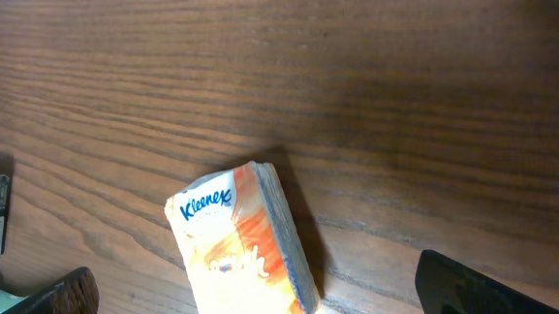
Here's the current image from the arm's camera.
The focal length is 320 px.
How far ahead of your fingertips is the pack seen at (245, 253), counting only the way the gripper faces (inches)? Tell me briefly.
Something like 1.4 in.
